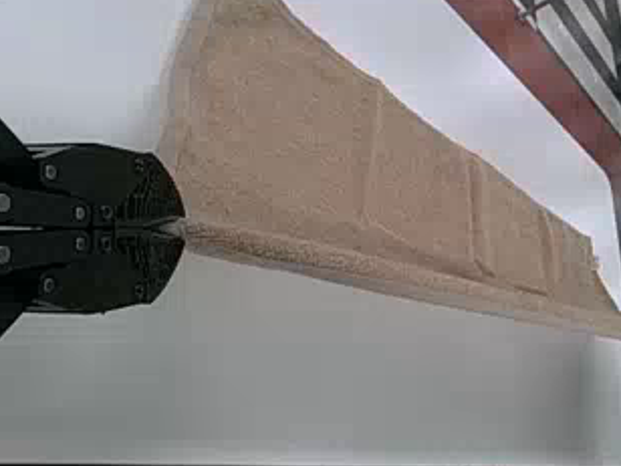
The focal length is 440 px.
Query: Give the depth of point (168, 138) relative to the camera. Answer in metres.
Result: About 0.309 metres
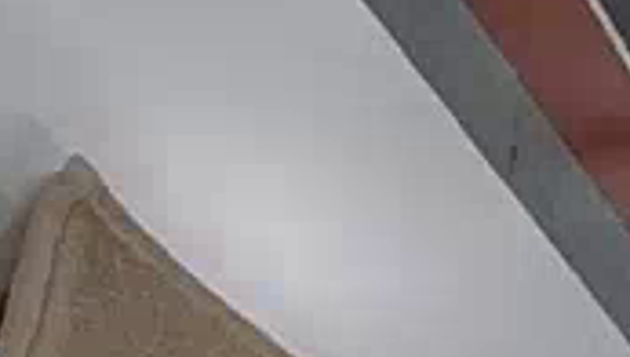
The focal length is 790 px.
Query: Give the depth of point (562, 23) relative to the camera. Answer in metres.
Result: About 2.954 metres
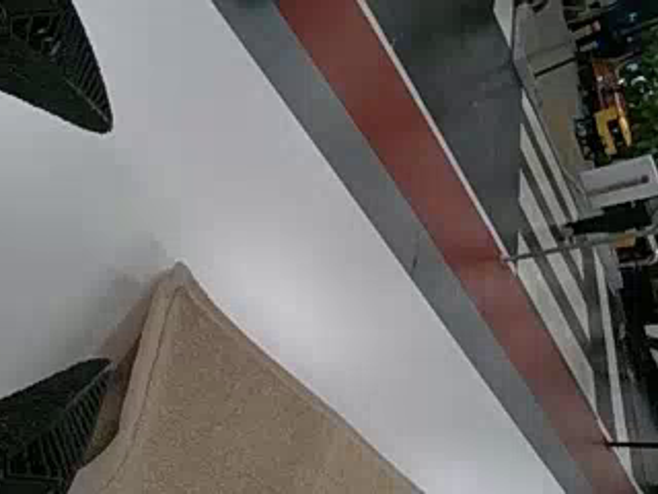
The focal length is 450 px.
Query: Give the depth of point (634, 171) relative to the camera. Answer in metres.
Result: About 6.752 metres
